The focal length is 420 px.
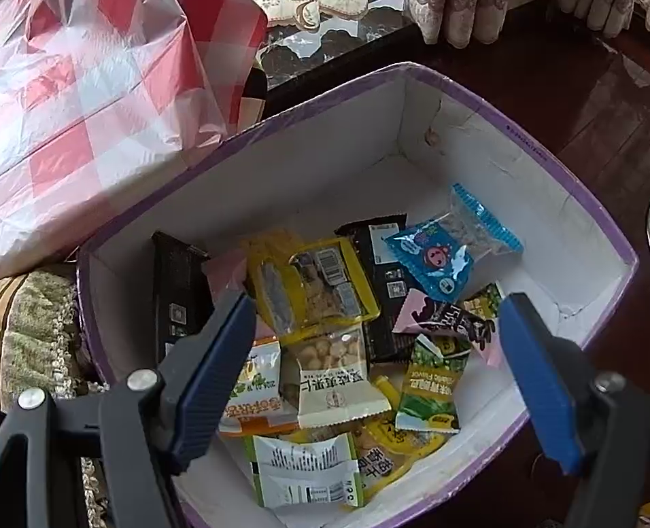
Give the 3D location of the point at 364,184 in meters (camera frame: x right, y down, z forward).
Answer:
(0.037, -0.075, 0.389)

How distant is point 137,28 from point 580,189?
1.184 feet

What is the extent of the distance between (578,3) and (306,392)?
1.499 m

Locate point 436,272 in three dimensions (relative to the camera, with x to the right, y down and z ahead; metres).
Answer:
(0.087, 0.008, 0.322)

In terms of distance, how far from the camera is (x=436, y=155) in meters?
0.362

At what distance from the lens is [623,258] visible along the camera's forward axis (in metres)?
0.225

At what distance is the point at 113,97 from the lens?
277 millimetres

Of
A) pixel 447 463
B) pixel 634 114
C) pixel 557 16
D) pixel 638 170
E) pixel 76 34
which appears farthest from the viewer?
pixel 557 16

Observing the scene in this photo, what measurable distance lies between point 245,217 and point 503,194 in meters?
0.215

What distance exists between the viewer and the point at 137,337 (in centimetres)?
28.6

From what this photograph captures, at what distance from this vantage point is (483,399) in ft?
0.969

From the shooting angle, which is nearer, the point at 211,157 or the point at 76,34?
the point at 211,157

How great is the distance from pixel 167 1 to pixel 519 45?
1.338 meters

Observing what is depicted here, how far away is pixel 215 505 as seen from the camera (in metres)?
0.215

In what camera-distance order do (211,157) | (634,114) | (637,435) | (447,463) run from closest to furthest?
1. (637,435)
2. (447,463)
3. (211,157)
4. (634,114)

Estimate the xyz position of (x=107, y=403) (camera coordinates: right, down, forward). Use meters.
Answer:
(-0.044, 0.030, 0.074)

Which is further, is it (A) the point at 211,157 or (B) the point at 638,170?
(B) the point at 638,170

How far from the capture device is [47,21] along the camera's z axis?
1.063 feet

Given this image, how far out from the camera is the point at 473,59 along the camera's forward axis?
1.145 meters

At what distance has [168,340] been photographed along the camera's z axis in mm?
275

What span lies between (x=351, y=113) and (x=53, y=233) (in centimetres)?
24.1

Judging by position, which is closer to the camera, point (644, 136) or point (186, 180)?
point (186, 180)

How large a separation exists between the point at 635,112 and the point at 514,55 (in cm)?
48.2
